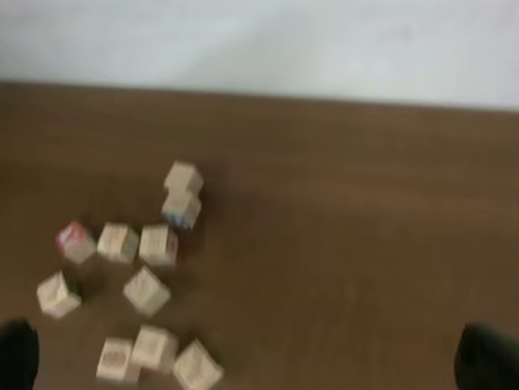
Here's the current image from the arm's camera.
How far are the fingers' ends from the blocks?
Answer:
~369 millimeters
